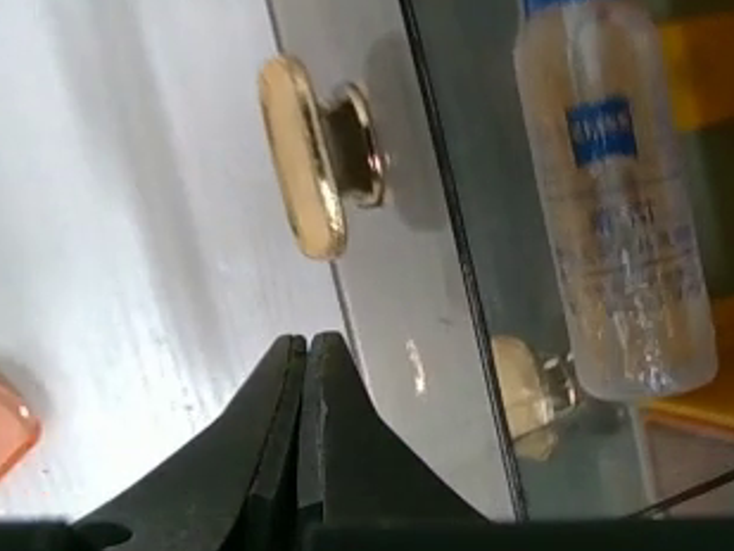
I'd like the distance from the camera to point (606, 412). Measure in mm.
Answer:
257
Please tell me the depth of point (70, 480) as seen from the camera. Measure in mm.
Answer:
276
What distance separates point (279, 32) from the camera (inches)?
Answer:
11.5
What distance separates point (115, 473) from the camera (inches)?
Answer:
11.0
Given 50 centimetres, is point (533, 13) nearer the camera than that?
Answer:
yes
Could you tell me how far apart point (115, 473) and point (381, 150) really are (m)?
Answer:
0.157
